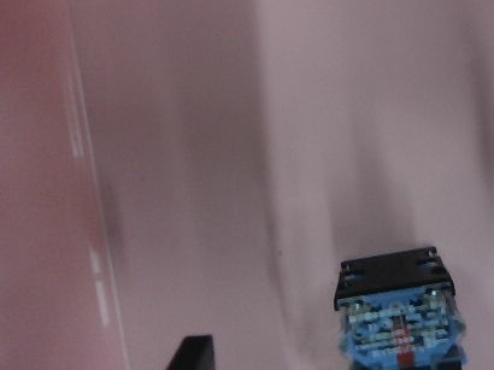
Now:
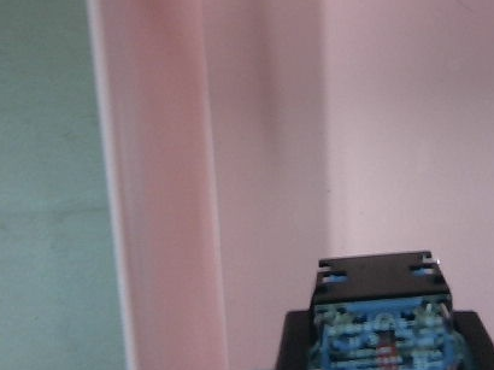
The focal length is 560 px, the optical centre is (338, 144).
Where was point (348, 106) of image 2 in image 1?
[306, 124]
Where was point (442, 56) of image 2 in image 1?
[449, 38]
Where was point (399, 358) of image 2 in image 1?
moved
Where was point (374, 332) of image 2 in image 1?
moved
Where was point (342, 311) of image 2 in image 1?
moved
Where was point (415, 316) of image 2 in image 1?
moved
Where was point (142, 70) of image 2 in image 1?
out of view
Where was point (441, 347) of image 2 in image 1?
moved
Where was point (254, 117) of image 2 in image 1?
[162, 147]
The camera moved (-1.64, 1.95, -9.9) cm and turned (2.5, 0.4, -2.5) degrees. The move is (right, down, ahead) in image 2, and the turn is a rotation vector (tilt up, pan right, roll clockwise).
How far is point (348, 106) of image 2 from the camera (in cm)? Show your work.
Same point in image 1: (306, 124)
Lens distortion: small
Without the rotation = (306, 124) rotated by (-2.5, -0.4, 2.5) degrees = (302, 147)
Parallax in x = 302 − 348 = -46 px
Pixels from centre = 302 − 338 = -36 px
Depth = (focal length × move right − pixels from centre × move ahead) / parallax = (560 × (-1.64) − (-36) × (-9.9)) / (-46) = (-918.4 − 356.4) / (-46) = -1274.8 / (-46) = 27.7 cm
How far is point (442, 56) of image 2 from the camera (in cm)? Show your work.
Same point in image 1: (449, 38)
Lens distortion: small
Without the rotation = (449, 38) rotated by (-2.5, -0.4, 2.5) degrees = (448, 68)
Parallax in y = 68 − 56 = 12 px
Pixels from centre = 68 − 144 = -76 px
Depth = (focal length × move down − pixels from centre × move ahead) / parallax = (560 × 1.95 − (-76) × (-9.9)) / 12 = (1092 − 752.4) / 12 = 339.6 / 12 = 28.3 cm
